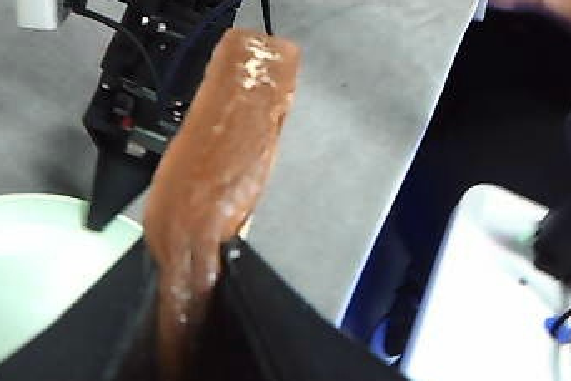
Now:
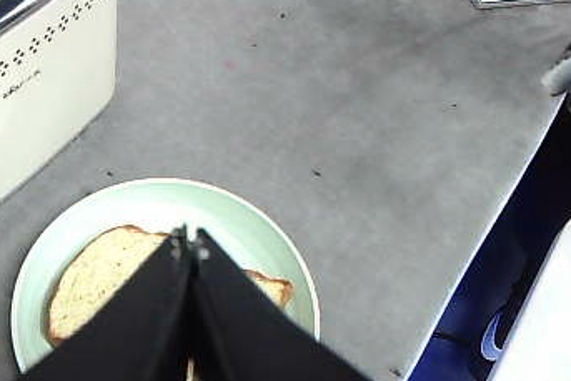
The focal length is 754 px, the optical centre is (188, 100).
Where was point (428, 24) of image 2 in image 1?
[310, 7]
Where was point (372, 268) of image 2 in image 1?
[274, 252]
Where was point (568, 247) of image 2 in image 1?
[469, 218]
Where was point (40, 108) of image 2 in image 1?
out of view
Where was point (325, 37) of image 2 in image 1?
hidden
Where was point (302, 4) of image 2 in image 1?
out of view
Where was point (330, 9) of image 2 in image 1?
out of view
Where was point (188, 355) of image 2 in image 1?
on the gripper
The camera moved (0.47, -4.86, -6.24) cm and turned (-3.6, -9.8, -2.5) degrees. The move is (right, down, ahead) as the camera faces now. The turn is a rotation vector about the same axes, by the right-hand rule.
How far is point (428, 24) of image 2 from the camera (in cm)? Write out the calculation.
Same point in image 1: (310, 7)
Lens distortion: small
With the camera's turn undone = (310, 7) rotated by (3.6, 9.8, 2.5) degrees = (455, -38)
Parallax in y = -38 - 24 = -62 px
Pixels from centre = -38 - 100 = -138 px
Depth = (focal length × move down - pixels from centre × move ahead) / parallax = (754 × (-4.86) - (-138) × (-6.24)) / (-62) = (-3664.44 - 861.12) / (-62) = -4525.56 / (-62) = 73.0 cm
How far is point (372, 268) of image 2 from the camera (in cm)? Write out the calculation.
Same point in image 1: (274, 252)
Lens distortion: small
With the camera's turn undone = (274, 252) rotated by (3.6, 9.8, 2.5) degrees = (401, 214)
Parallax in y = 214 - 268 = -54 px
Pixels from centre = 214 - 100 = 114 px
Depth = (focal length × move down - pixels from centre × move ahead) / parallax = (754 × (-4.86) - 114 × (-6.24)) / (-54) = (-3664.44 - (-711.36)) / (-54) = -2953.08 / (-54) = 54.7 cm
